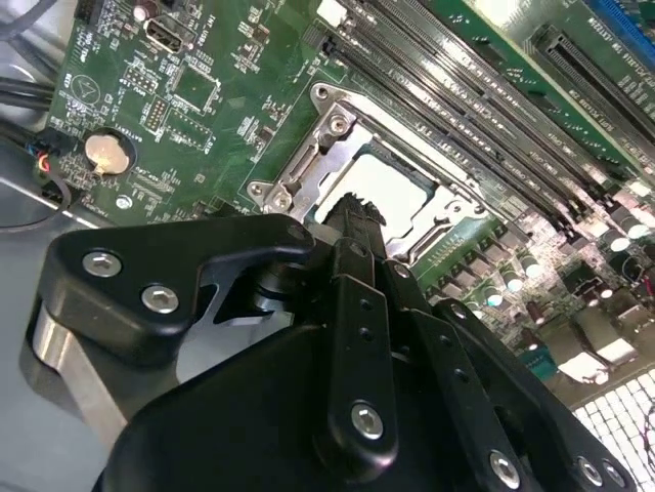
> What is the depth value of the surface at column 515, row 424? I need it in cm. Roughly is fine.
~9 centimetres
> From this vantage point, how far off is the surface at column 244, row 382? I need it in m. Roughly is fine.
~0.07 metres
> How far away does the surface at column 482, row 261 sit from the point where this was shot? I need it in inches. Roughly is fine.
~8 inches
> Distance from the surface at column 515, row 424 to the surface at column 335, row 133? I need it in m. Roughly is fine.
~0.13 metres
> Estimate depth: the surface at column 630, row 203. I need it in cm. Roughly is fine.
~19 centimetres
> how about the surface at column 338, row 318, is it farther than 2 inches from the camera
yes
